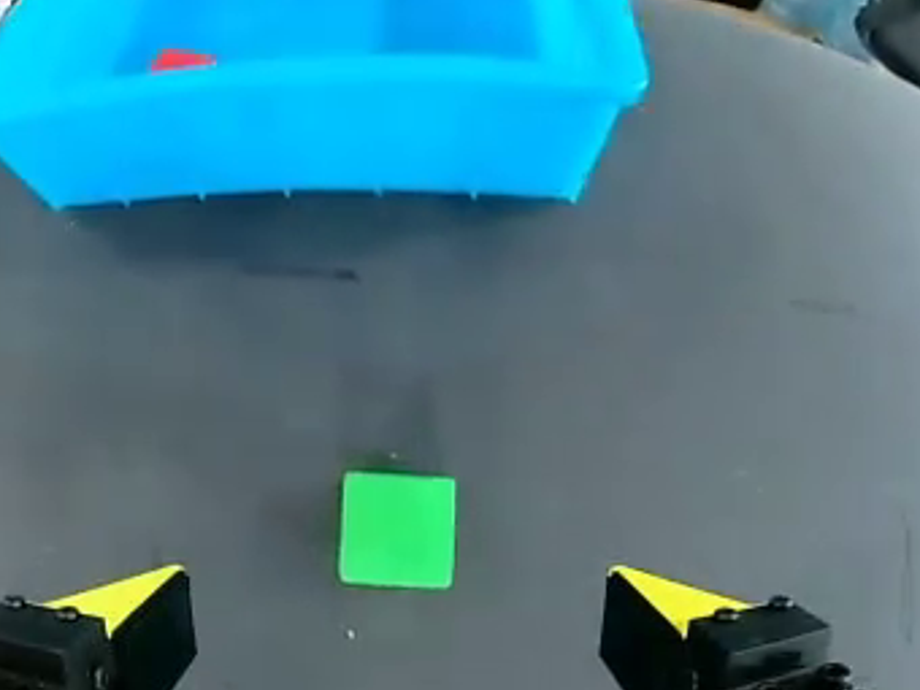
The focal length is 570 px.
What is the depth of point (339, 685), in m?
0.157
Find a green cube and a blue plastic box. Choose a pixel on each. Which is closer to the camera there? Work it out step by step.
Green cube: at (396, 518), depth: about 14.2 cm
Blue plastic box: at (409, 14), depth: about 22.3 cm
Comparison: 14.2 < 22.3
Answer: green cube
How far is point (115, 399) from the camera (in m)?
0.179
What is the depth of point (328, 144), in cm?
17.0
